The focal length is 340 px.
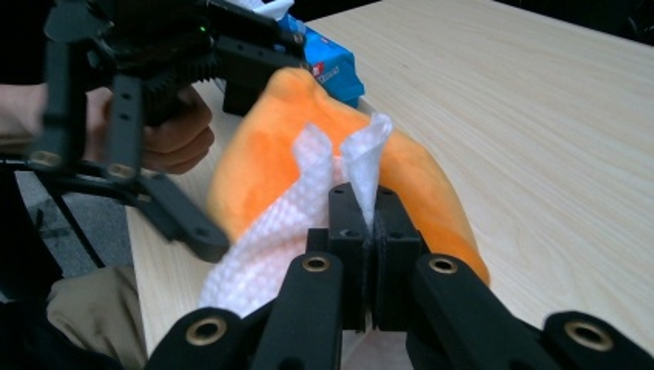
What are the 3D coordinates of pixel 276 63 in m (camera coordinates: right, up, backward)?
(-0.026, 0.064, -0.176)

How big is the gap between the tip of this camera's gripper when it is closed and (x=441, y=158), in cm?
21.0

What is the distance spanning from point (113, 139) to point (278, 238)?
85 mm

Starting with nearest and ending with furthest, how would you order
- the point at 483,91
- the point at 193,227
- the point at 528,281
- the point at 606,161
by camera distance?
the point at 193,227 → the point at 528,281 → the point at 606,161 → the point at 483,91

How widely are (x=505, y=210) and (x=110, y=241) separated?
121.1 cm

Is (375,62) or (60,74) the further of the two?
(375,62)

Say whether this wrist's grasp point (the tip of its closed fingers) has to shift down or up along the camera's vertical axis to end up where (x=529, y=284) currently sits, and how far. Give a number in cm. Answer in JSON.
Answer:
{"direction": "down", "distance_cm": 5.6}

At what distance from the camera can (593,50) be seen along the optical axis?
1.336 ft

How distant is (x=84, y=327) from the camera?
0.30 m

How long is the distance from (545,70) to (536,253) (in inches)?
10.48

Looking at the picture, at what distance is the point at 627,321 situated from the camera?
0.19 metres

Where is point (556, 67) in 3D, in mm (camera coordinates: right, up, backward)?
(268, 138, -388)

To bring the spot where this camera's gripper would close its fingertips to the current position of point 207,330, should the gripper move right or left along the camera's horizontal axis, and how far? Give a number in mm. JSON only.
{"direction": "left", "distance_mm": 29}

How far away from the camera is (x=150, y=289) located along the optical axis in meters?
0.23

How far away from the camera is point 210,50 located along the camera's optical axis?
0.552 ft

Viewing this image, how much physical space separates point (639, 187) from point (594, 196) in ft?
0.12

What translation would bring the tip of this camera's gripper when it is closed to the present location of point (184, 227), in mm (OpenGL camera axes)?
(-60, -9, -7)

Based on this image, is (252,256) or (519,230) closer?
(252,256)

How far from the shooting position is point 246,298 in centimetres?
8.7

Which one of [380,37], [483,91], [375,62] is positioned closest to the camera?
[483,91]

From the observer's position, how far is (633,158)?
27.6 cm

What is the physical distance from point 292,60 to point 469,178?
0.579 feet

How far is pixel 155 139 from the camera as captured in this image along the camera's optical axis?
0.19 meters

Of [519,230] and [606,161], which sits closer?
[519,230]

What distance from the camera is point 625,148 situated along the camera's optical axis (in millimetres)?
284

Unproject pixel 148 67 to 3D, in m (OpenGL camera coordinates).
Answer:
(-0.080, 0.053, -0.150)
